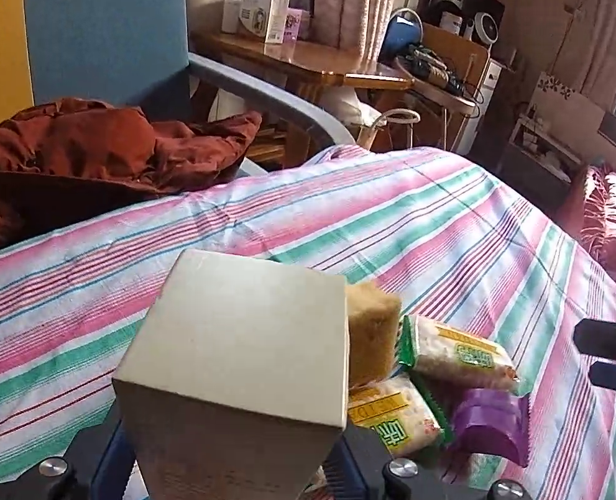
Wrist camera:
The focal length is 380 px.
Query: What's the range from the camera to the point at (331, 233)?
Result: Roughly 35.9 centimetres.
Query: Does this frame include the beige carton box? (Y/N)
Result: Y.
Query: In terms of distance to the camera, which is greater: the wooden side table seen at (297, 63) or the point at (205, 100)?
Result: The point at (205, 100).
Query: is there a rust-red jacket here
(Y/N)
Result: Y.
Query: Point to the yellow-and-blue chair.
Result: (17, 38)
